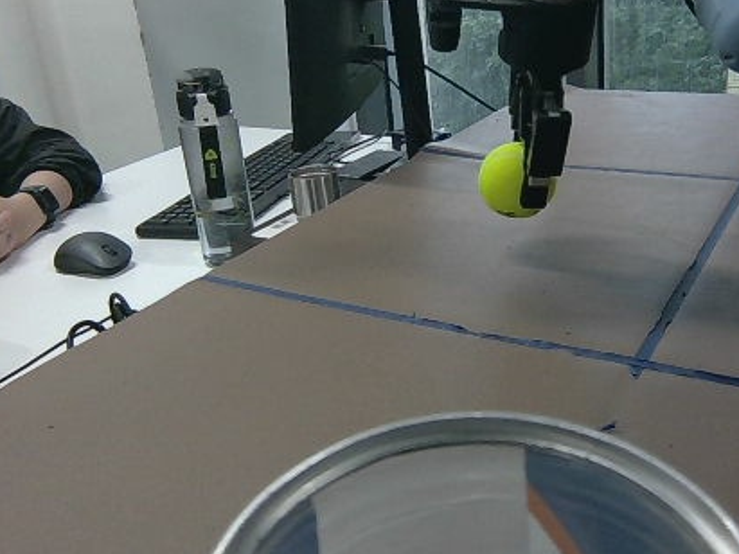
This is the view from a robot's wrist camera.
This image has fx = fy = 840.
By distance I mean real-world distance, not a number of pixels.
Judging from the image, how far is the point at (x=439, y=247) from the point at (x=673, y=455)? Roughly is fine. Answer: 358 mm
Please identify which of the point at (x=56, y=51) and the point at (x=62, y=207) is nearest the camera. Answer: the point at (x=62, y=207)
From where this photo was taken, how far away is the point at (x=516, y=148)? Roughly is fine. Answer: 670 mm
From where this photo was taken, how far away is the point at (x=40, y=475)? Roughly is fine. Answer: 521 mm
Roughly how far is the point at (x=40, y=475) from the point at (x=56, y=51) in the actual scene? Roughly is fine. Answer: 2202 mm
